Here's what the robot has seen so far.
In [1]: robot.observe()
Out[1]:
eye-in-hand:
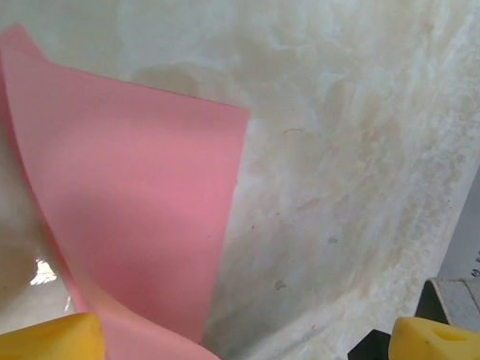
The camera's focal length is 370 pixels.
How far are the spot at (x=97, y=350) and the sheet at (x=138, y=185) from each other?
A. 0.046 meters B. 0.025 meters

A

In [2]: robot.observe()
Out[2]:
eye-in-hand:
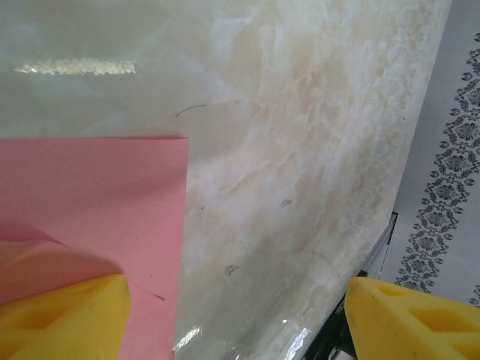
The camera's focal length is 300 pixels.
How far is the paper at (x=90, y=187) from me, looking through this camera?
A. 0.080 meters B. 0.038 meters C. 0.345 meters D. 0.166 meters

A

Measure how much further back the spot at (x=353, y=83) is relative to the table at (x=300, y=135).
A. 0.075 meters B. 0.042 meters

B

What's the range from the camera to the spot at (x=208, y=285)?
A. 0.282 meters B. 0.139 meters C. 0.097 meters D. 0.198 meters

B

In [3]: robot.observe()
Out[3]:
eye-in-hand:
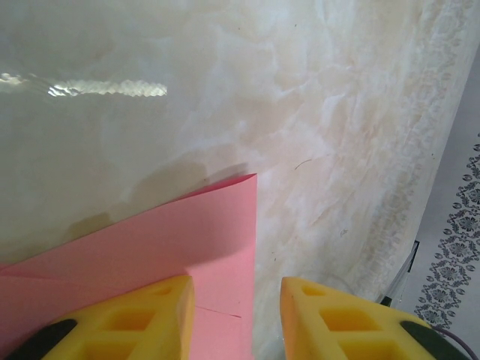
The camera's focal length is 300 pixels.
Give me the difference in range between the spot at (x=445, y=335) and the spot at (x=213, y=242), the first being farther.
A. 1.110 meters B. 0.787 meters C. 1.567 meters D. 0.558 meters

D

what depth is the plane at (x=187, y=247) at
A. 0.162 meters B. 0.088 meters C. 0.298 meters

B

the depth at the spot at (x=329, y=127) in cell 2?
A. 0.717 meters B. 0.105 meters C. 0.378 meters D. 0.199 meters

D

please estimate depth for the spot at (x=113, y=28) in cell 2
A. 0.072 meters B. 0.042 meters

A

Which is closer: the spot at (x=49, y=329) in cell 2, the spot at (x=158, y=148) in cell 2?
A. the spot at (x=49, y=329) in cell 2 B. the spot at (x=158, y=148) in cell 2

A

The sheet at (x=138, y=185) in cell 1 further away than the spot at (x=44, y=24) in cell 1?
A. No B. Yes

B

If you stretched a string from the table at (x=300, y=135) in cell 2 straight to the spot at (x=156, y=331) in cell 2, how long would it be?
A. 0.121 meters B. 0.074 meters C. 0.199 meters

A

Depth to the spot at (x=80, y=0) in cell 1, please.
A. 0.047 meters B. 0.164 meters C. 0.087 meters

C

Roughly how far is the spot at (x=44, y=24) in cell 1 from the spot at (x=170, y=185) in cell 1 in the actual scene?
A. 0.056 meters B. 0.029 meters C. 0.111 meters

A

